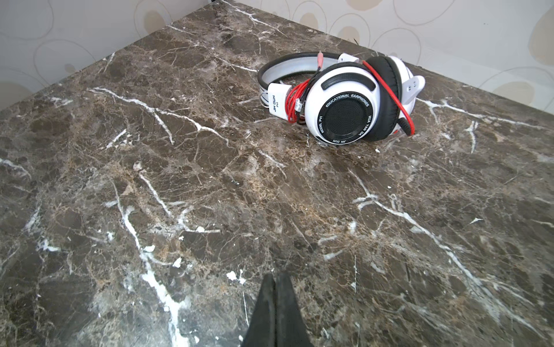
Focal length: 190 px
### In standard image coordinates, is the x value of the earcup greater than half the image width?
yes

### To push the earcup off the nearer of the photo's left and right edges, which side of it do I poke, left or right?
left

